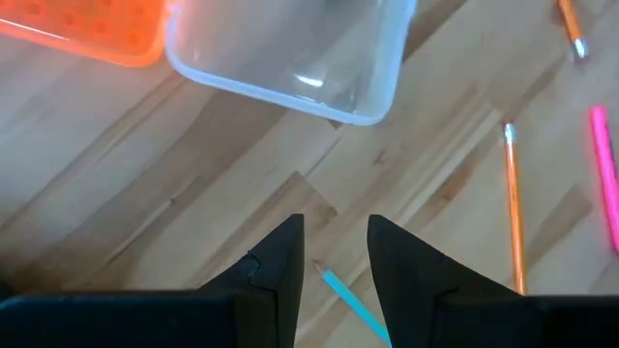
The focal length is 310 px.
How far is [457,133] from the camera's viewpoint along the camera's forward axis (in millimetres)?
243

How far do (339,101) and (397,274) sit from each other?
16.2 centimetres

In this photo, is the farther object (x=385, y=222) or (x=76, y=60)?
(x=76, y=60)

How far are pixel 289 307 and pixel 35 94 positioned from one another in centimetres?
20.4

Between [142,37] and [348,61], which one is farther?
[348,61]

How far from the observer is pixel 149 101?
7.61 inches

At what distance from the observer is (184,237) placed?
0.201m

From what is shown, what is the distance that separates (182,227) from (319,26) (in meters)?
0.163

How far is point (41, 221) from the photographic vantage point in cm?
18.2

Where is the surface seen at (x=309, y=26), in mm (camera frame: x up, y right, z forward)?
(103, -1, 213)

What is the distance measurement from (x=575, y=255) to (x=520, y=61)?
178 mm

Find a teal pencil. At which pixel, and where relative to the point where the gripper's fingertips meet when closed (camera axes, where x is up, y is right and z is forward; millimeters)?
(355, 304), offset (-75, 22, 120)

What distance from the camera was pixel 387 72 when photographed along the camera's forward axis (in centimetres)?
22.1

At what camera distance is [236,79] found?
20.3 centimetres

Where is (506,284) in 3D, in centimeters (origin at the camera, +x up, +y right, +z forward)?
(-9.0, 16.3, 26.0)

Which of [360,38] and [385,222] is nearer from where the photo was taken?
[385,222]

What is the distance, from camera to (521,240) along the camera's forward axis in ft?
0.846

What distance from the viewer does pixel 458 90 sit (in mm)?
242
